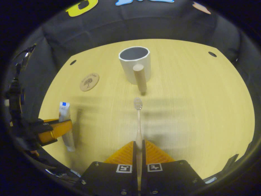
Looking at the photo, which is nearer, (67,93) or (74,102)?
(74,102)

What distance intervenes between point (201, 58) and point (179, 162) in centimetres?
44.9

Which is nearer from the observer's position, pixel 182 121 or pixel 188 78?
pixel 182 121

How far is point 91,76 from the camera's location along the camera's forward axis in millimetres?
341

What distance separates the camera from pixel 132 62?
18.9 centimetres

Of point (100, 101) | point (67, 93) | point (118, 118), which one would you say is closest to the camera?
point (118, 118)

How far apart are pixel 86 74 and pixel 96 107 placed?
0.209 m

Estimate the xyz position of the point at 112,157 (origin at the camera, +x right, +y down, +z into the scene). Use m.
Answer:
(-0.024, 0.082, 0.086)

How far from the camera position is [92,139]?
213 millimetres

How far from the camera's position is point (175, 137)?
0.173 m

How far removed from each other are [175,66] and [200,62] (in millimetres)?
140

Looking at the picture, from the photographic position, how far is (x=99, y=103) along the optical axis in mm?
267

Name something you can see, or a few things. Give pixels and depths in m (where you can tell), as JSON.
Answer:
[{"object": "toothbrush", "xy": [138, 123]}, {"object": "cup", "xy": [134, 62], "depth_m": 0.189}, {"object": "coaster", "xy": [89, 82], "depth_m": 0.324}, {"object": "toothpaste", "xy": [65, 113]}]

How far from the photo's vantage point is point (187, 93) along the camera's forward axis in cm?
22.1

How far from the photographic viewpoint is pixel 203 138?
14.7 cm

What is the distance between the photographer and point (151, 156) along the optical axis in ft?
0.286

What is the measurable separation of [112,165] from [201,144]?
21.8 centimetres

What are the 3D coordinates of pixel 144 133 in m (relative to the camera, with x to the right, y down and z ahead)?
(0.032, 0.095, 0.196)
